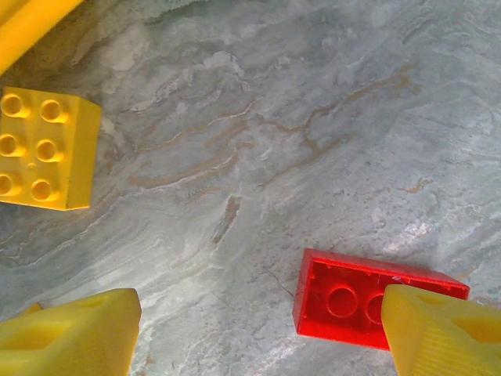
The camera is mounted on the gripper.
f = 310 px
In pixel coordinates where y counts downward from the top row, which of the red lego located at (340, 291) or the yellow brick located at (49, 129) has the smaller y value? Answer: The yellow brick
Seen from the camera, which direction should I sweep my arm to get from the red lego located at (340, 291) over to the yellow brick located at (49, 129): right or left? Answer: Left
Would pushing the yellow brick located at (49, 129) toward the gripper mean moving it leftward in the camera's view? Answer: No
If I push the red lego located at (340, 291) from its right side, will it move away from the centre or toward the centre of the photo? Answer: Toward the centre
